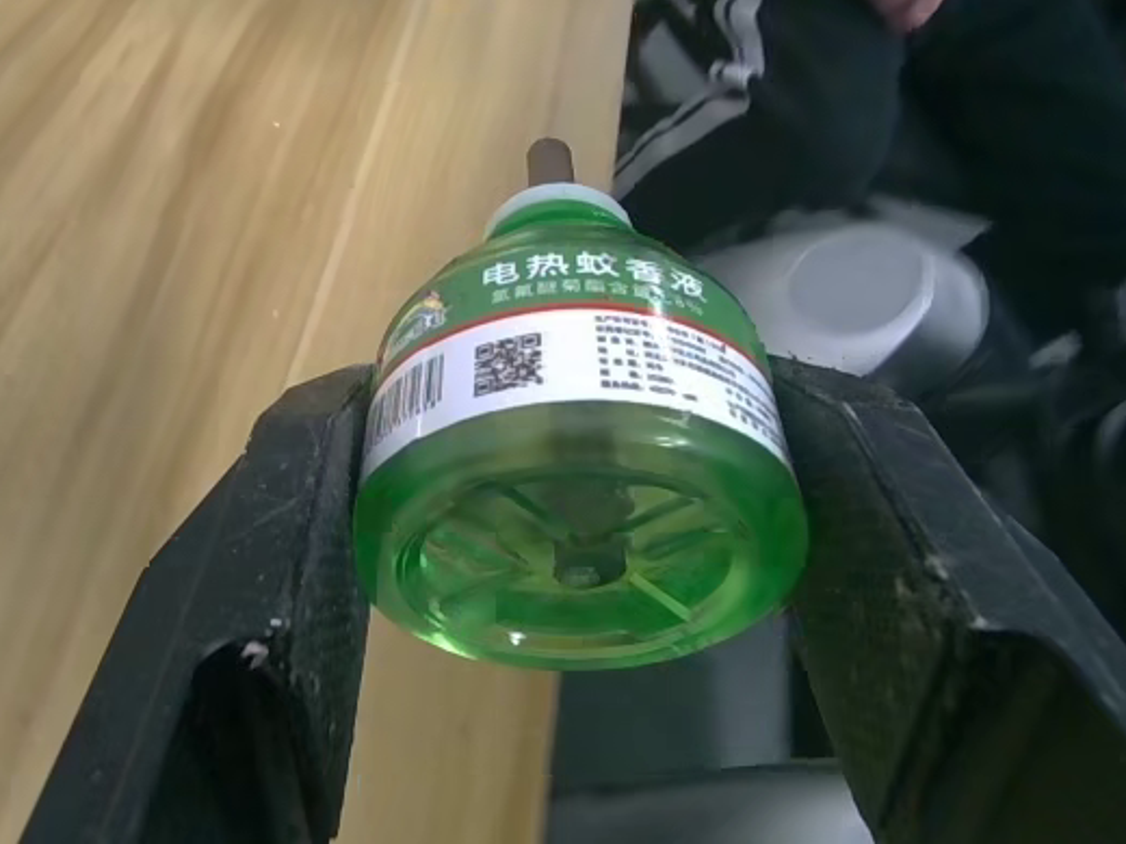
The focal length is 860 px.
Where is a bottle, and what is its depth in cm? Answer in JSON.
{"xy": [579, 498], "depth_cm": 7.2}
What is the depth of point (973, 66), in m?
0.86
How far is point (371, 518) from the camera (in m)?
0.08
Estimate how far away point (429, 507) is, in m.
0.07
